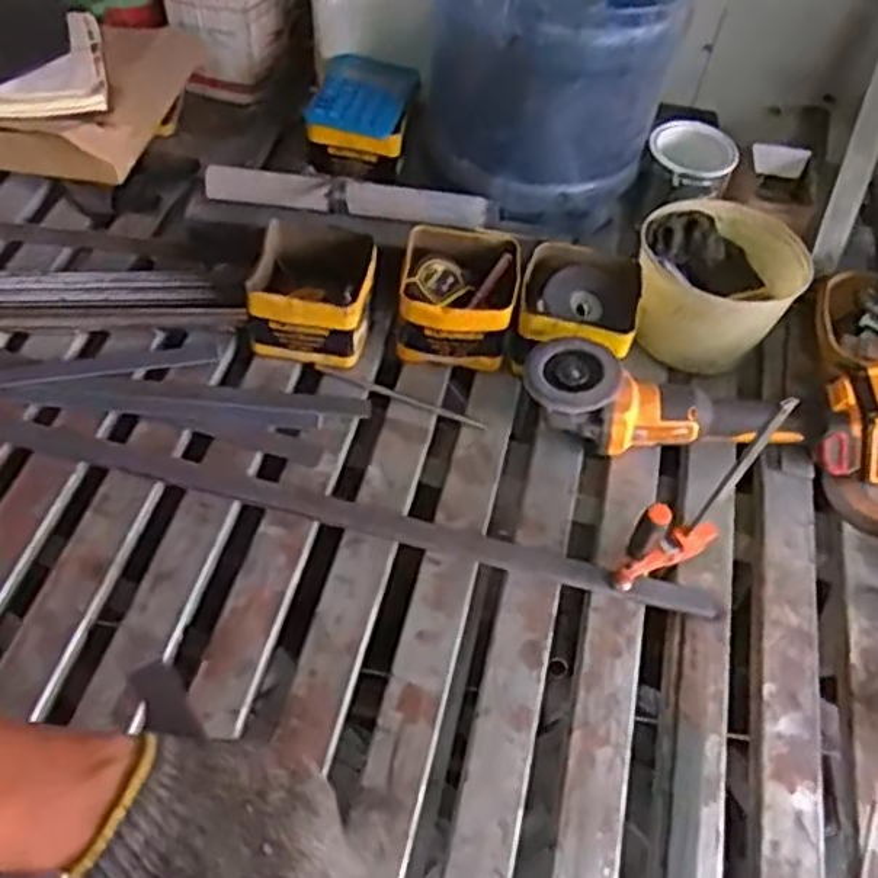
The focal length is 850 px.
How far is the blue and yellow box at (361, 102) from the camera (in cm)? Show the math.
Endpoints: (303, 111), (404, 137)
Actual size ≈ 12.2 cm
Size in the image = sqrt((404 - 303)^2 + (137 - 111)^2) = 104 px
Distance from the camera = focal length * actual size / size in the image = 850 * 12.2 / 104 = 99.7 cm
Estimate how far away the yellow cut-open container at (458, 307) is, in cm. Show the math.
Endpoints: (455, 228), (455, 367)
Actual size ≈ 14.7 cm
Size in the image = 367 - 228 = 139 px
Distance from the camera = focal length * actual size / size in the image = 850 * 14.7 / 139 = 89.9 cm
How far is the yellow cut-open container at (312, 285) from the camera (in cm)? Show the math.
Endpoints: (313, 223), (313, 365)
Actual size ≈ 15.0 cm
Size in the image = 365 - 223 = 142 px
Distance from the camera = focal length * actual size / size in the image = 850 * 15.0 / 142 = 89.8 cm
